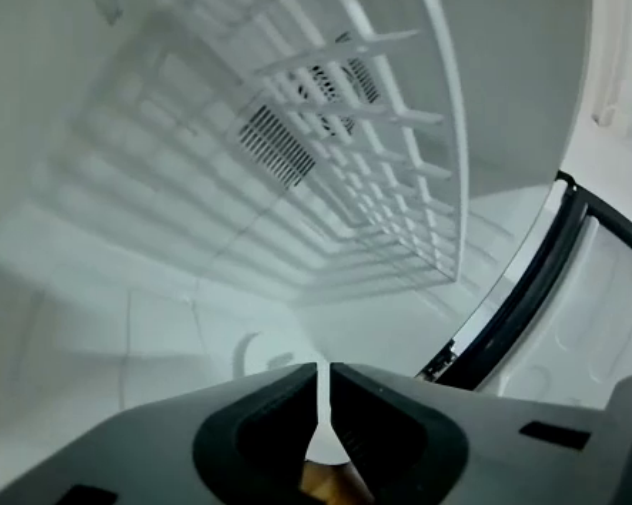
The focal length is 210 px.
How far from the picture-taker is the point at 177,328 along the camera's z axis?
0.509 ft

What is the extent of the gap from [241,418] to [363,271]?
257 millimetres

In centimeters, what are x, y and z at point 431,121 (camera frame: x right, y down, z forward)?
(4.7, -5.4, 7.5)

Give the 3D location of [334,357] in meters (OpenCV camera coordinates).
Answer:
(0.024, 0.141, 0.269)

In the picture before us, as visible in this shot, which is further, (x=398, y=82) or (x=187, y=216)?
(x=398, y=82)

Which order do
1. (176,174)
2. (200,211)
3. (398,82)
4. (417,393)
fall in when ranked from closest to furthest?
(417,393)
(176,174)
(200,211)
(398,82)

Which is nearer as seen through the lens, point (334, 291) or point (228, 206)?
point (228, 206)

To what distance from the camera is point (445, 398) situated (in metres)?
0.058

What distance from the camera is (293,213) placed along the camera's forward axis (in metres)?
0.254

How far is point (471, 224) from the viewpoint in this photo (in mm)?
233

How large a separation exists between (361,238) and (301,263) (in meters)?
0.095

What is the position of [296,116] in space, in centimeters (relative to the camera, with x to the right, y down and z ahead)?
(-1.7, -11.5, 16.5)

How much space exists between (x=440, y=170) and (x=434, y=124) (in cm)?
3.1

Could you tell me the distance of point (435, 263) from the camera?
226 mm

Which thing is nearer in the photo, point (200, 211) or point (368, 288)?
point (200, 211)

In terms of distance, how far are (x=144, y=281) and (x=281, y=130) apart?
0.622 feet

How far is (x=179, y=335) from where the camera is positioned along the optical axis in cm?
15.1

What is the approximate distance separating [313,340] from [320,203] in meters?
0.191

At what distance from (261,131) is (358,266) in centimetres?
20.7

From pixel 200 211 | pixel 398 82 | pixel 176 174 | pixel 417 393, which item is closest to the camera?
pixel 417 393

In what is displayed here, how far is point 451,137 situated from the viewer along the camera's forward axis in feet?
0.245

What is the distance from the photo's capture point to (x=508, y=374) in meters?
0.156

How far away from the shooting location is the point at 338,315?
28.8 cm
